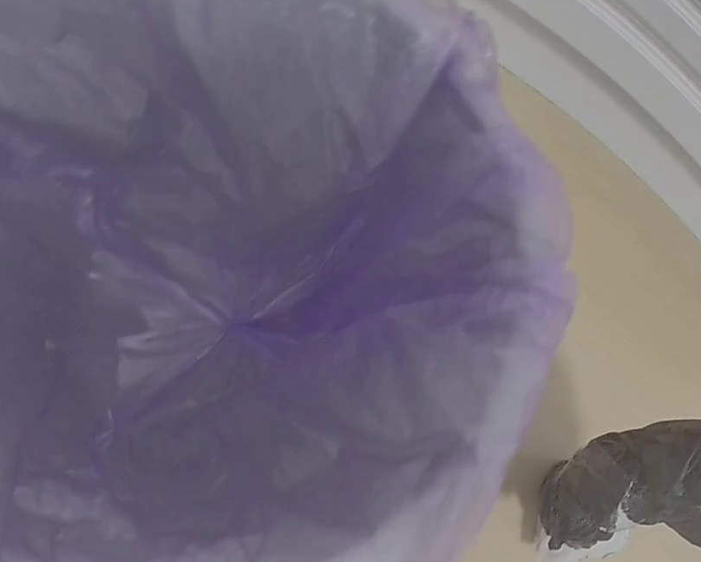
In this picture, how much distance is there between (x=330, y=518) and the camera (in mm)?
108

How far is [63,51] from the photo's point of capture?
142 millimetres

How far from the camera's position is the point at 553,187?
146 mm

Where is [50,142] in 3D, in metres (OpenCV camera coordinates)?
(-0.116, -0.063, 0.160)

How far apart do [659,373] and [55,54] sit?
60.1 centimetres

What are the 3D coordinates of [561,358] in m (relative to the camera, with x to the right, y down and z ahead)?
(0.211, 0.067, 0.436)

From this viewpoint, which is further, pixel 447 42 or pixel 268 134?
pixel 268 134

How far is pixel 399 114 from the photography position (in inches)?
6.35

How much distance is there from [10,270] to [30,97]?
7.4 cm

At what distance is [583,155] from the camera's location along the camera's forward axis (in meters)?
0.526

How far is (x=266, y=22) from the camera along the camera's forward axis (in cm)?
15.4

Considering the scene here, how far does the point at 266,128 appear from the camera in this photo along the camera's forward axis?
0.567 ft

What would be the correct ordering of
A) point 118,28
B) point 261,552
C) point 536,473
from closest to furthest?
point 261,552 → point 118,28 → point 536,473

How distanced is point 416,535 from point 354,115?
5.41 inches

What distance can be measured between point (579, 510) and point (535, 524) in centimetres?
8.9

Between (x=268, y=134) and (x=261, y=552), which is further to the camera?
(x=268, y=134)

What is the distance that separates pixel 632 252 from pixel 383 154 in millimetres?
469

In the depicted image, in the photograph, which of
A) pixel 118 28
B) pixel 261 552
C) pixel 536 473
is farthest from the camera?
pixel 536 473

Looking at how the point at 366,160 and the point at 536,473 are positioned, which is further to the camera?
the point at 536,473

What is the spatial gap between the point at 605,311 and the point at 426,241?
399mm

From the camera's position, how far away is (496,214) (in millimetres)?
146

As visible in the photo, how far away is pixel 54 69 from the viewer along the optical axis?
0.143 meters

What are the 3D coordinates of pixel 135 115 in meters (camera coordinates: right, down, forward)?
(-0.082, -0.071, 0.170)
